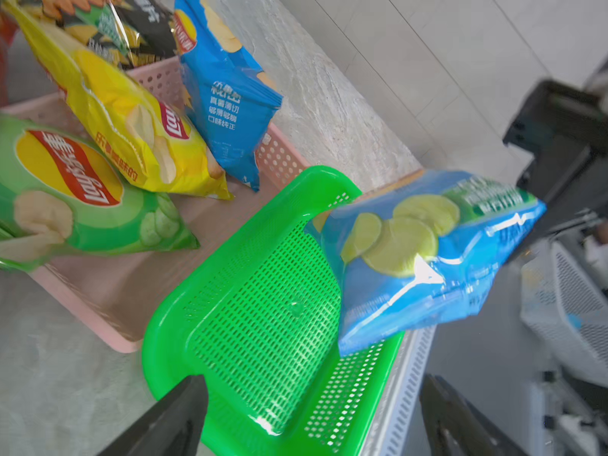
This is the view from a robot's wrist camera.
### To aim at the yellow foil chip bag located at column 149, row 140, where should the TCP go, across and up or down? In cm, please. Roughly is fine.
left by 16 cm / up by 5 cm

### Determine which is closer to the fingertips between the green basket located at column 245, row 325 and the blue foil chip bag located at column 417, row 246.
the blue foil chip bag

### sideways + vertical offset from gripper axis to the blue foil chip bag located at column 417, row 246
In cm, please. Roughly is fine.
right by 5 cm / up by 2 cm

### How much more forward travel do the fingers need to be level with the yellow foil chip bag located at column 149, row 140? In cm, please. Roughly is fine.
19 cm

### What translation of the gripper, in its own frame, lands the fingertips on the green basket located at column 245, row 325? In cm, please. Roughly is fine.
left by 10 cm / down by 18 cm / forward by 20 cm

